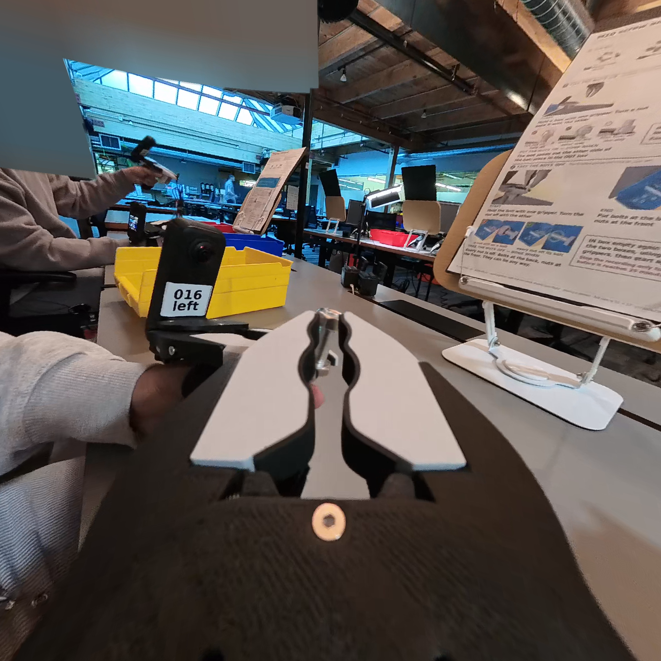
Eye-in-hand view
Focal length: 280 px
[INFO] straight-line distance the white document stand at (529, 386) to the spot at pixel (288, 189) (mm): 4179
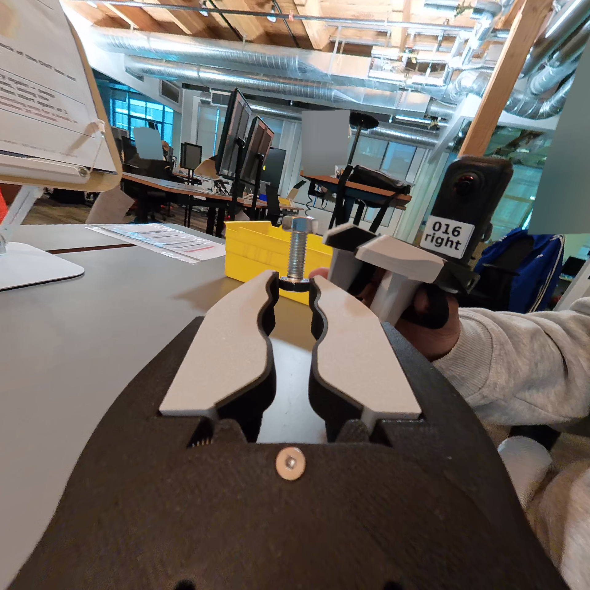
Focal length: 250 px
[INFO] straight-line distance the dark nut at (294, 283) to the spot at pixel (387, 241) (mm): 54
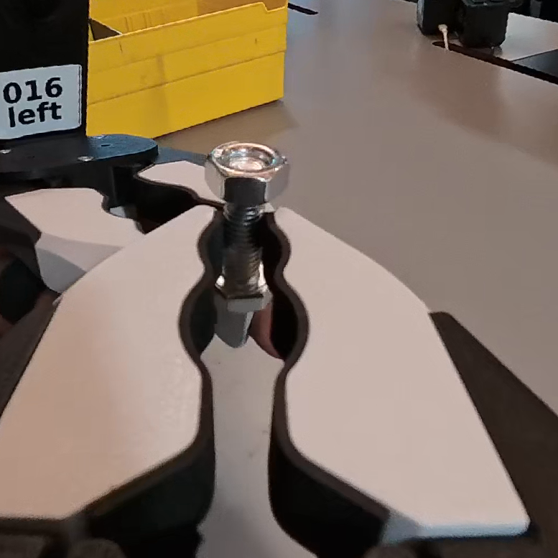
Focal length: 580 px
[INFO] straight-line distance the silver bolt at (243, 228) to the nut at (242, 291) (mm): 18
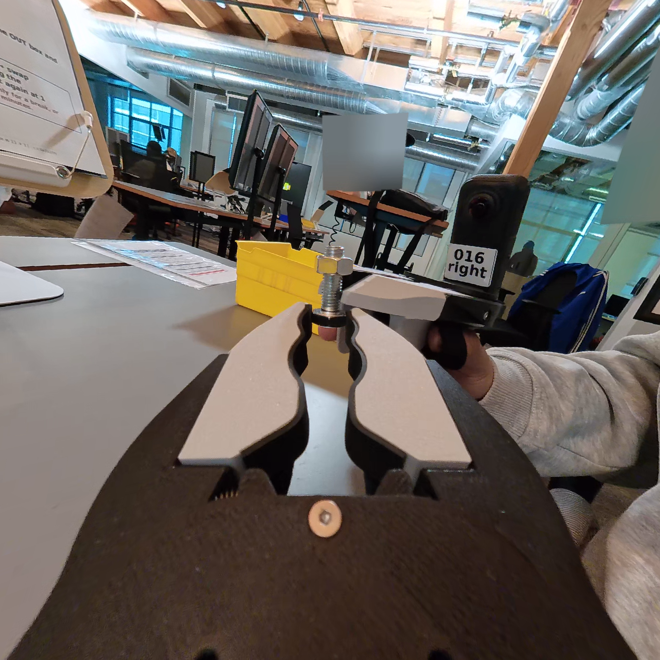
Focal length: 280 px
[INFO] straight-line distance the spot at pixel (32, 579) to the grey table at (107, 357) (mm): 182
